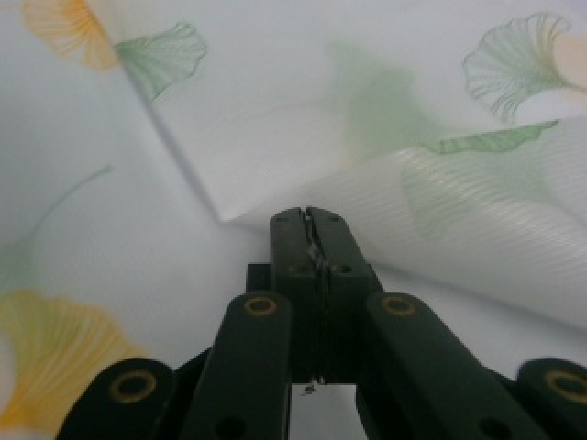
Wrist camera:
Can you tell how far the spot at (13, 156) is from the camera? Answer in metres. Around 0.12 m.
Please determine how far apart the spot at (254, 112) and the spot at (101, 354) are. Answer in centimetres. They're about 9 cm apart.
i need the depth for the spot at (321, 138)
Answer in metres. Maybe 0.13 m.
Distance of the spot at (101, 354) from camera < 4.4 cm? No.
